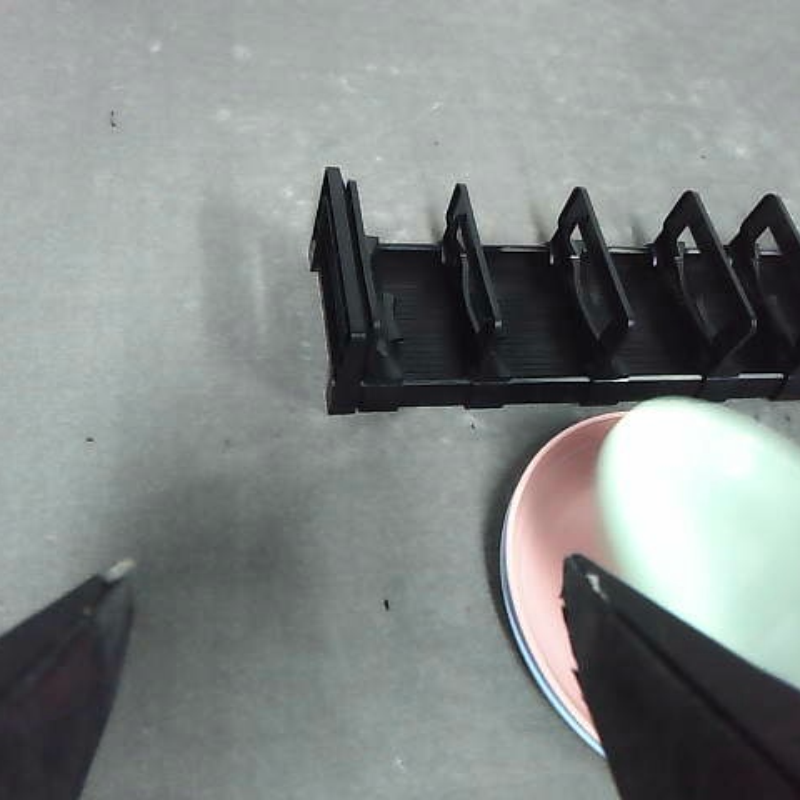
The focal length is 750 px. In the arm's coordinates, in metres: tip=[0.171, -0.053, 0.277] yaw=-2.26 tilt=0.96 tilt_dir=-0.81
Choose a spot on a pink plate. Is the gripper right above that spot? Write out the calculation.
Pink plate: at (554, 519)
Where the gripper would land: (259, 791)
Offset right in the image ≈ 0.150 m
Offset up in the image ≈ 0.130 m
Image right, in the arm's axes = (cos(yaw), sin(yaw)) = (cos(-2.26), sin(-2.26)) = (-0.636, -0.772)
Image up, in the arm's axes = (-sin(yaw), cos(yaw)) = (0.772, -0.636)
Move = offset right · image right + offset up · image up = 0.150 · (-0.636, -0.772) + 0.130 · (0.772, -0.636) = (0.005, -0.198) m
Goal = tip + move = (0.171, -0.053) + (0.005, -0.198) = (0.176, -0.251) m
Distance to move = √(0.005² + (-0.198)²) = 0.198 m
Lined up (within 0.02 m)? 0.198 ≥ 0.02, so no
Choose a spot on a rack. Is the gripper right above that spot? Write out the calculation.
Rack: at (587, 319)
Where the gripper would land: (259, 791)
Offset right in the image ≈ 0.184 m
Offset up in the image ≈ 0.255 m
Image right, in the arm's axes = (cos(yaw), sin(yaw)) = (cos(-2.26), sin(-2.26)) = (-0.636, -0.772)
Image up, in the arm's axes = (-sin(yaw), cos(yaw)) = (0.772, -0.636)
Move = offset right · image right + offset up · image up = 0.184 · (-0.636, -0.772) + 0.255 · (0.772, -0.636) = (0.080, -0.304) m
Goal = tip + move = (0.171, -0.053) + (0.080, -0.304) = (0.251, -0.357) m
Distance to move = √(0.080² + (-0.304)²) = 0.314 m
Lined up (within 0.02 m)? 0.314 ≥ 0.02, so no
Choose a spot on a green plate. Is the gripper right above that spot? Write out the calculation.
Green plate: at (737, 534)
Where the gripper would land: (259, 791)
Offset right in the image ≈ 0.235 m
Offset up in the image ≈ 0.114 m
Image right, in the arm's axes = (cos(yaw), sin(yaw)) = (cos(-2.26), sin(-2.26)) = (-0.636, -0.772)
Image up, in the arm's axes = (-sin(yaw), cos(yaw)) = (0.772, -0.636)
Move = offset right · image right + offset up · image up = 0.235 · (-0.636, -0.772) + 0.114 · (0.772, -0.636) = (-0.061, -0.254) m
Goal = tip + move = (0.171, -0.053) + (-0.061, -0.254) = (0.110, -0.307) m
Distance to move = √((-0.061)² + (-0.254)²) = 0.261 m
Lined up (within 0.02 m)? 0.261 ≥ 0.02, so no
